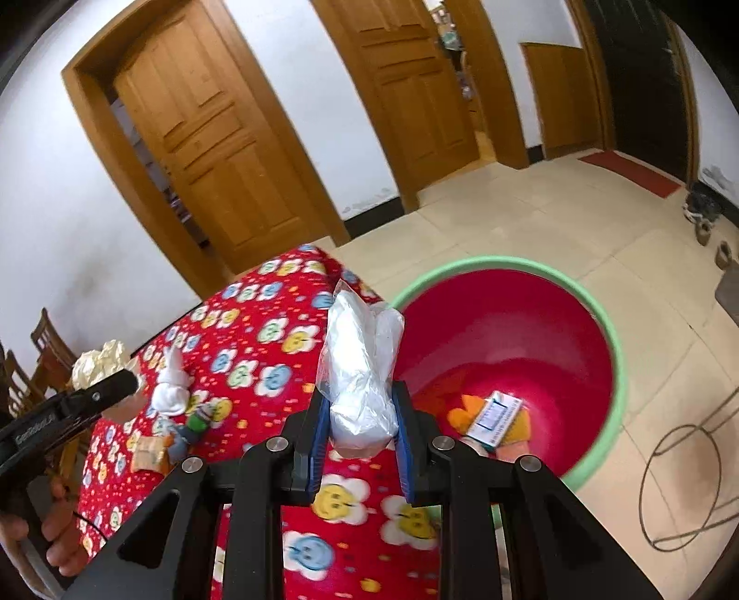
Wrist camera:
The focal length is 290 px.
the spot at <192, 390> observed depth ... 28.9 cm.
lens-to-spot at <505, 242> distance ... 110.2 cm.
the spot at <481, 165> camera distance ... 175.1 cm.
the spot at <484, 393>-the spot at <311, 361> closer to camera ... The spot at <311, 361>.
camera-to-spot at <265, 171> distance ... 143.0 cm.
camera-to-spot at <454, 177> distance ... 173.6 cm.
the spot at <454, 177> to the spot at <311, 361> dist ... 191.4 cm.
